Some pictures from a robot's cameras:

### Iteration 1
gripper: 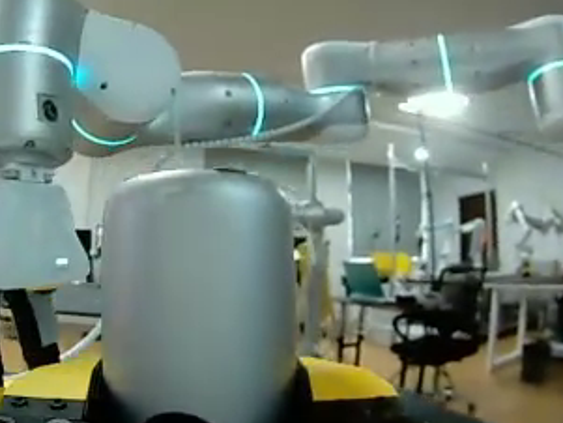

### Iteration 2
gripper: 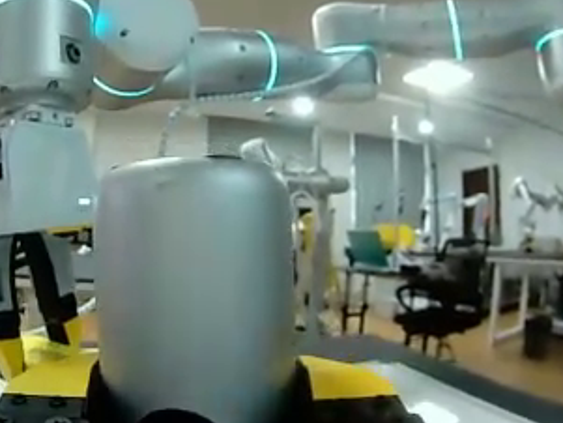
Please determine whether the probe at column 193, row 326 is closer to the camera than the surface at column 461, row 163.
yes


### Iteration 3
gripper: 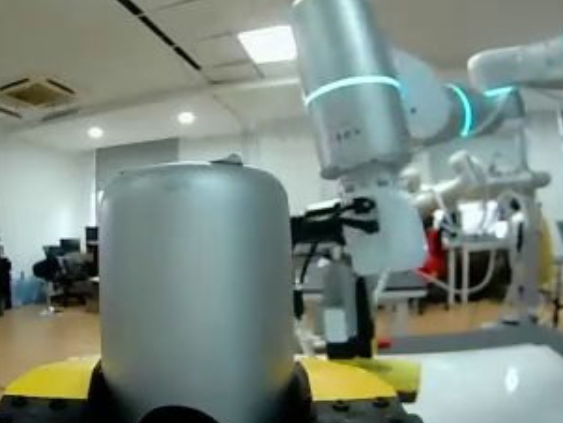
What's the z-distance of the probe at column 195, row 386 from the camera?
around 0.07m

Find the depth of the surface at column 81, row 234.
around 5.61m

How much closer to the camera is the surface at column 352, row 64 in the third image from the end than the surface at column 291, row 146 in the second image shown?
4.82m

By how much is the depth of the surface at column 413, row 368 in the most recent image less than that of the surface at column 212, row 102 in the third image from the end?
0.08m

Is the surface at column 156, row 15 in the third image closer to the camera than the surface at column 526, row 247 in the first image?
yes

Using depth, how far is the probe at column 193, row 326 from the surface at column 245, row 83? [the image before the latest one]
around 0.45m

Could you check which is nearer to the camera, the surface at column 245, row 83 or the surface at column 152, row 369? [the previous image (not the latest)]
the surface at column 152, row 369

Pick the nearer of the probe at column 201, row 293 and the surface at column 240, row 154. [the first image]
the probe at column 201, row 293

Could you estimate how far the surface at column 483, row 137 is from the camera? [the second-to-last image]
around 5.61m

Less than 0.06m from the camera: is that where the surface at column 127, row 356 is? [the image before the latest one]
no

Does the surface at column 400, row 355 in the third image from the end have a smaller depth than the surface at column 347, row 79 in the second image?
no

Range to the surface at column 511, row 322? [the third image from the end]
around 4.00m

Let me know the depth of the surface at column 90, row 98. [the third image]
around 4.04m

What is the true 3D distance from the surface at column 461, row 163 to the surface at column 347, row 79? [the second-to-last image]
around 5.99m

